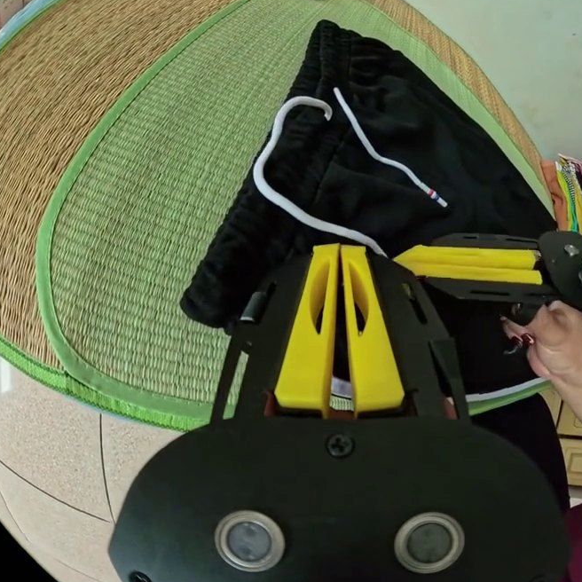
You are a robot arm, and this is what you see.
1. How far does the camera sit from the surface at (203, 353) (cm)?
20 cm.
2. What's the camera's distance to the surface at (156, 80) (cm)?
19 cm.
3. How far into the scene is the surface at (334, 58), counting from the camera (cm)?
24 cm.
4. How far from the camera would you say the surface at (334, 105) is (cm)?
23 cm.
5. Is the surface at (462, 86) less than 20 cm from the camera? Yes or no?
No.
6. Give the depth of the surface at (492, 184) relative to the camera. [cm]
37 cm.
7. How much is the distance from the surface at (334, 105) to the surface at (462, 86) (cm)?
62 cm.
